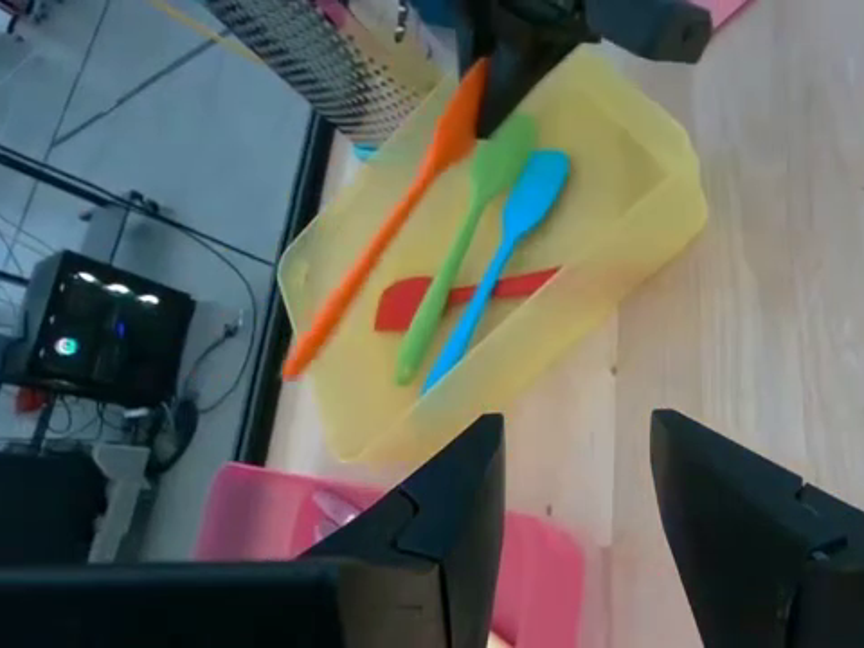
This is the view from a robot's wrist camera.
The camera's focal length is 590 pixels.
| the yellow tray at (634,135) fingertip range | 12 in |
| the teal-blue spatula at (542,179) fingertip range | 12 in |
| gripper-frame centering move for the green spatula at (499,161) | left by 1 in, then up by 1 in |
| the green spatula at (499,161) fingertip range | 12 in |
